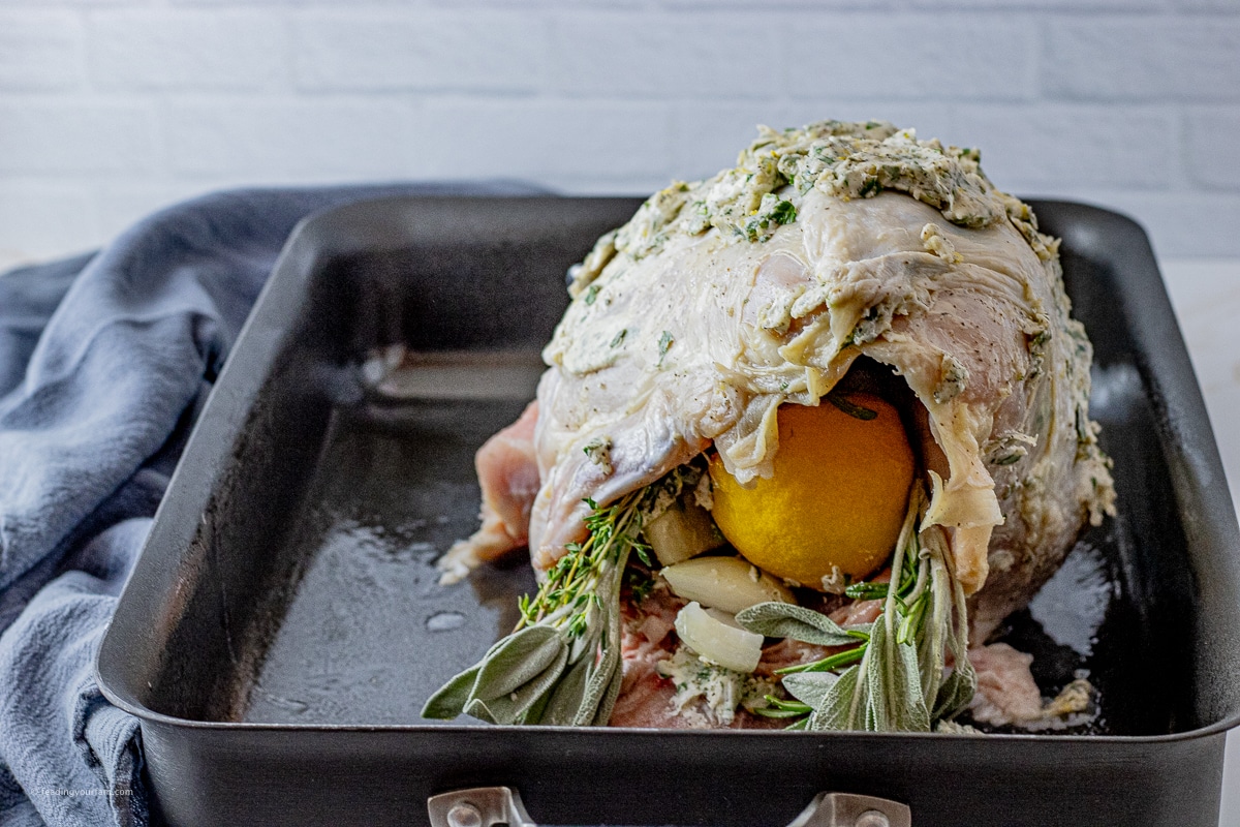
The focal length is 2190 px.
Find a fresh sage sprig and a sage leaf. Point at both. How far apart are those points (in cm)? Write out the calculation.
Fresh sage sprig: at (565, 626), depth ~ 75.2 cm
Sage leaf: at (794, 623), depth ~ 73.8 cm
Gap in the image plane ~ 7.7 cm
Depth gap = 75.2 - 73.8 = 1.4 cm
Distance = sqrt(gap in the image plane**2 + depth gap**2) = sqrt(7.7**2 + 1.4**2) = 7.8 cm
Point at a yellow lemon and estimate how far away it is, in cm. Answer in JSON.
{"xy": [823, 492], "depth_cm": 74.3}
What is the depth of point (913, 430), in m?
0.755
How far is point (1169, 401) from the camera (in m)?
0.856
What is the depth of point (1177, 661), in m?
0.788
